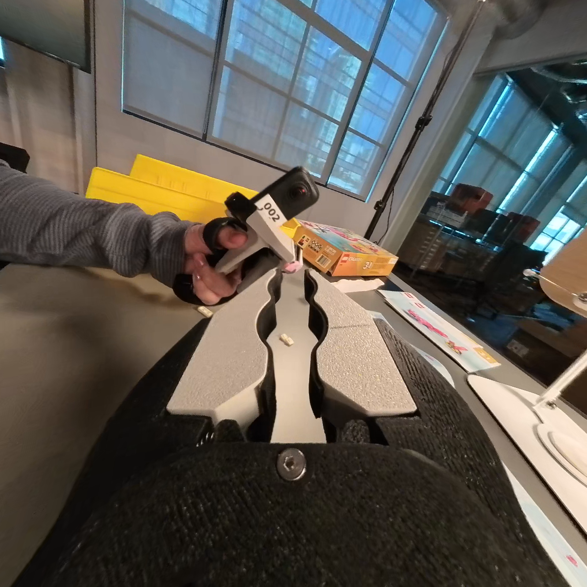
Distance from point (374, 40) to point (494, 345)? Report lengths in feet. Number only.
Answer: 11.4
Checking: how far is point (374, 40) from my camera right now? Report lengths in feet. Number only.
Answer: 8.7
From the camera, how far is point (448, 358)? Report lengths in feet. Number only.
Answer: 1.3
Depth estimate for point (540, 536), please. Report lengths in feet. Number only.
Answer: 0.6
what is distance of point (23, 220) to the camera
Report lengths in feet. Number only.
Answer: 0.8
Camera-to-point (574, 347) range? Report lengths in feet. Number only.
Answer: 6.7
